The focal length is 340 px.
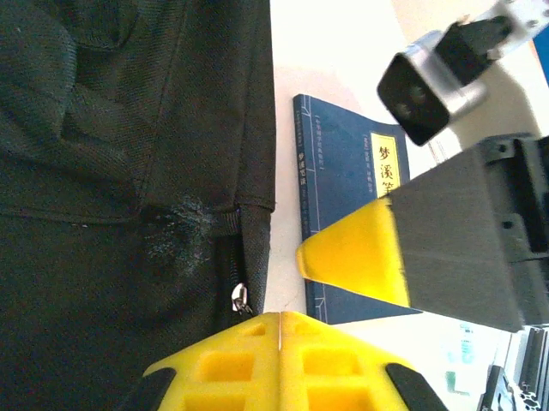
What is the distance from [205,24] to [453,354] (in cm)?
40.3

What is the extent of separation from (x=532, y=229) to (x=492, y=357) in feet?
1.412

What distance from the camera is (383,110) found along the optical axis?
38.8cm

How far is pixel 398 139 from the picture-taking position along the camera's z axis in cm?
34.5

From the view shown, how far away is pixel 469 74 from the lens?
5.54 inches

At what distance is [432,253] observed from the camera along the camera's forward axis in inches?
4.07

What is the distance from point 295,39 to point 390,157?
0.471 ft

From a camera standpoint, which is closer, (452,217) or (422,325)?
(452,217)

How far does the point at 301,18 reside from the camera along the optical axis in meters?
0.317

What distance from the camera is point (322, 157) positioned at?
0.282m

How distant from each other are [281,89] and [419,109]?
0.137 metres

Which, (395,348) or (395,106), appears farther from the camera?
(395,348)

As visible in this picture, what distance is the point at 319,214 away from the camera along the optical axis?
0.265 meters

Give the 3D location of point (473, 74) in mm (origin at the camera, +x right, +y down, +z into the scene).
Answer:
(83, -55, 140)

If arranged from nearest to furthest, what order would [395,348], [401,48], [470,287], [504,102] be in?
1. [470,287]
2. [504,102]
3. [395,348]
4. [401,48]

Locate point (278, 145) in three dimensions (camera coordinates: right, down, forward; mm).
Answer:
(3, -46, 261)

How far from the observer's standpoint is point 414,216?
106 millimetres

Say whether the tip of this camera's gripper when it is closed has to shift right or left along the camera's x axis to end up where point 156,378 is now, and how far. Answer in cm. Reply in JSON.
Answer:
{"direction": "left", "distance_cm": 2.3}

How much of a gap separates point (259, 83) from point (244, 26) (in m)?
0.029

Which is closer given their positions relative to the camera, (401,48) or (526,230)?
(526,230)

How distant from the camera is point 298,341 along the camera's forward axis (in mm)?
73

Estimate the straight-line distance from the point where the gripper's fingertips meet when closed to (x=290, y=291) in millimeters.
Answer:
146

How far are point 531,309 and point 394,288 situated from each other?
0.042 metres

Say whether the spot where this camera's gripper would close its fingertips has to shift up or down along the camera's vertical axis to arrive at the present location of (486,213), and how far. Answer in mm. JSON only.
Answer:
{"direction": "up", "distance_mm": 32}

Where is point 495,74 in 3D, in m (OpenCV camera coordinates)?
(0.093, -0.055, 0.141)

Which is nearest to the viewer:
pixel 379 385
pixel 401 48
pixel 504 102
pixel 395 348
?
pixel 379 385

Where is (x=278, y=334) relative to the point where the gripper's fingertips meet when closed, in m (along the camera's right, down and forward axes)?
(-0.001, -0.005, -0.017)
